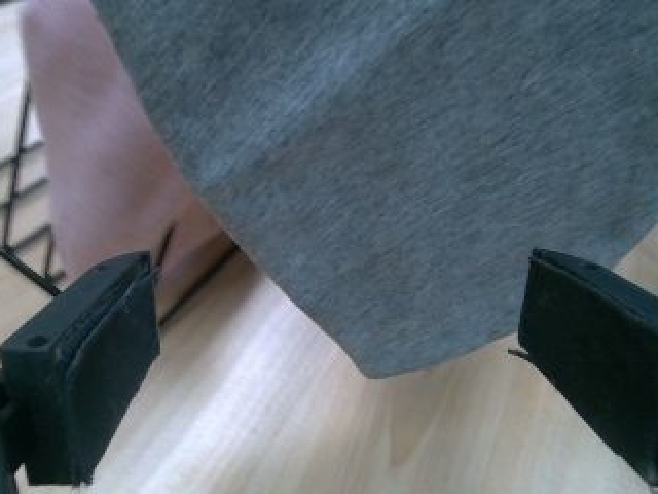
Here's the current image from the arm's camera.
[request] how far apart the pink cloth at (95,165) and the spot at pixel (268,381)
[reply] 134 millimeters
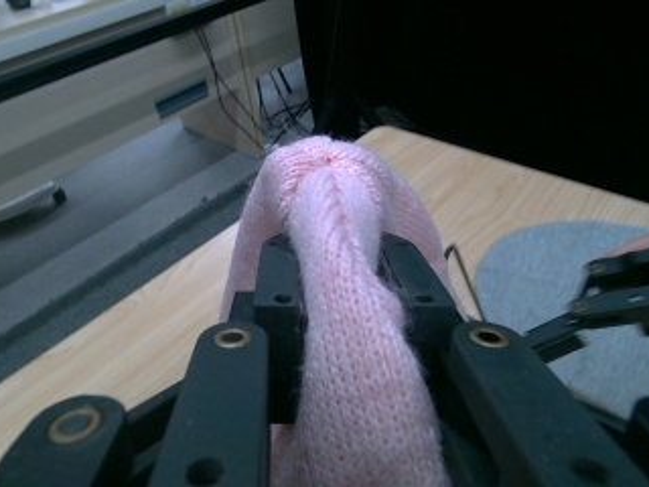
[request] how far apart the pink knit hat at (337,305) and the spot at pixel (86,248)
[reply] 1651 millimeters
